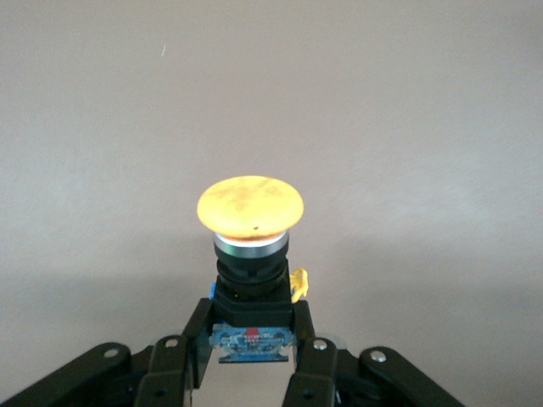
> Is pixel (411, 371) more distant from the camera than 0.04 meters? Write 1 for yes and 0 for no.
1
> Need the farther of pixel (528, 354) and pixel (377, 358) from the camera.
Looks like pixel (528, 354).
> Give me the direct distance from pixel (377, 358) to pixel (411, 371).
0.011 meters or so.
